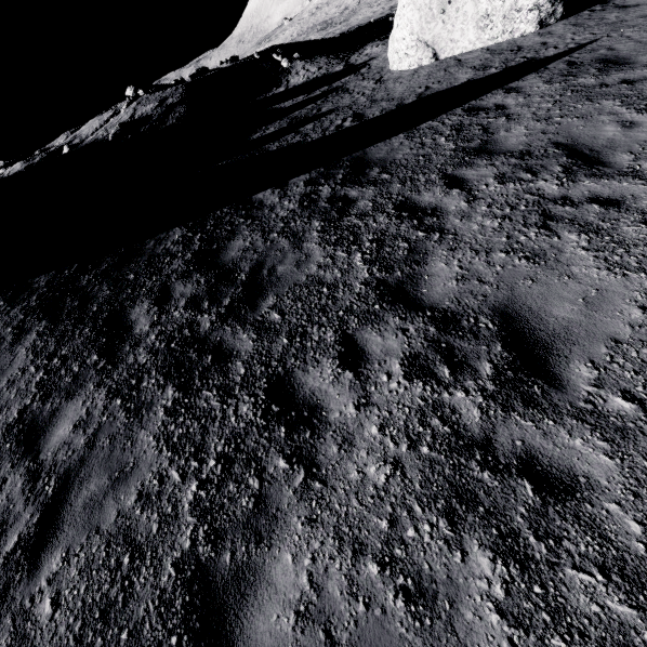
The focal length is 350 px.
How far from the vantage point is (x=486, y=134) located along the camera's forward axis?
24.0ft

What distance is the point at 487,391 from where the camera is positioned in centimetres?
360

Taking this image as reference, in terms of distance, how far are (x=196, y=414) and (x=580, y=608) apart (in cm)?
408

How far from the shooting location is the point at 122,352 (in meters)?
5.78

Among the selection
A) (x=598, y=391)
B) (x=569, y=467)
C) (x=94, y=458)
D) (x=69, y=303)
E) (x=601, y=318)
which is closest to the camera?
(x=569, y=467)

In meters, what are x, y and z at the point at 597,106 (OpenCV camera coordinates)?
(5.10, -4.04, 6.69)

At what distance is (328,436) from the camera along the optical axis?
12.4 feet

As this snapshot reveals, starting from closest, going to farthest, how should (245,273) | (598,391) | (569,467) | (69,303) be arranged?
1. (569,467)
2. (598,391)
3. (245,273)
4. (69,303)

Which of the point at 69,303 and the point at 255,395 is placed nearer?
the point at 255,395

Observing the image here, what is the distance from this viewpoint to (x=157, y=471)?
405 cm

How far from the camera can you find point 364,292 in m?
5.17

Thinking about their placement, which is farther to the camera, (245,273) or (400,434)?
(245,273)

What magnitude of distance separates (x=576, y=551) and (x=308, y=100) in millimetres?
16099

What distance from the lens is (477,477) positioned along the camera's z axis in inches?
121

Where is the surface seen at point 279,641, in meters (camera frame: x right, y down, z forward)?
(-0.35, 2.54, 2.70)

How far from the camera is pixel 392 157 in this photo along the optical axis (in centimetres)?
791

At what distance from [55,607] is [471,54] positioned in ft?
52.3

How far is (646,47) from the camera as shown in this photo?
25.4ft

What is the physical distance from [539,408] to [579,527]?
1010mm

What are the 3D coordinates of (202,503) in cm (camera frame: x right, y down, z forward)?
(-130, 194, 364)

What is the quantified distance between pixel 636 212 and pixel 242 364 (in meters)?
5.56

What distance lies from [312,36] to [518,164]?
2545 inches

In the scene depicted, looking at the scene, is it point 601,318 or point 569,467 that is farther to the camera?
point 601,318
